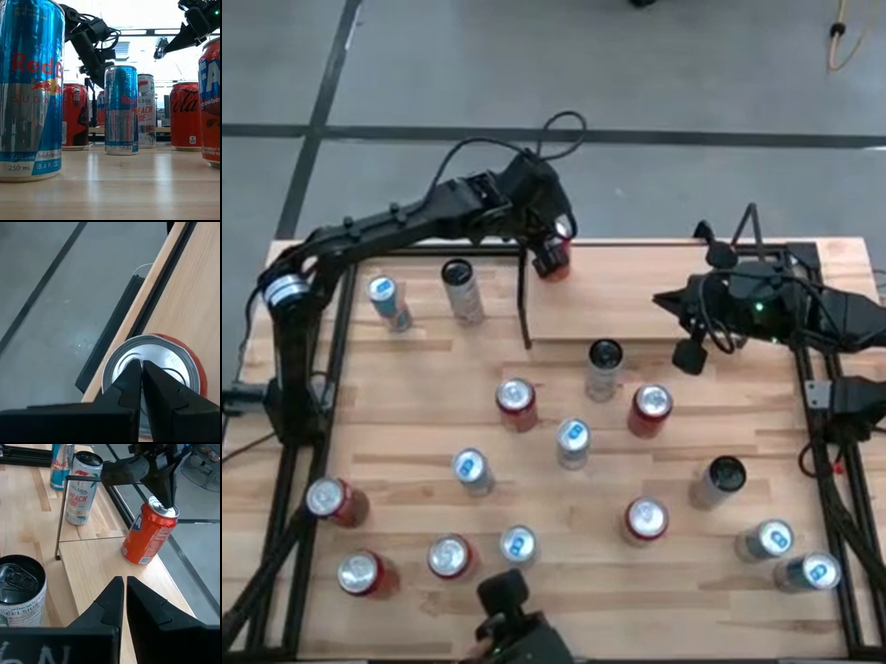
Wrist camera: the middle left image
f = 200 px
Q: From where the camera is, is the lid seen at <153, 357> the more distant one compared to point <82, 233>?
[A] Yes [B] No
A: [B] No
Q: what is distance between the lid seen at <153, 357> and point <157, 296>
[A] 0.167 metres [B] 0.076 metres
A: [A] 0.167 metres
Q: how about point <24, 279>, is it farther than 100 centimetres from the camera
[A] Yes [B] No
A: [A] Yes
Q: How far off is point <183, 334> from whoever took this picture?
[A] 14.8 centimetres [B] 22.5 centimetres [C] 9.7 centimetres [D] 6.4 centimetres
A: [B] 22.5 centimetres
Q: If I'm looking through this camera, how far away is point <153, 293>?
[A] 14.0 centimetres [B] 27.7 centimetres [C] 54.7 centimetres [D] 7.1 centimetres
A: [B] 27.7 centimetres
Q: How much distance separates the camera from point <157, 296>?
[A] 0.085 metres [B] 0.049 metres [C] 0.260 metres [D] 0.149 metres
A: [C] 0.260 metres
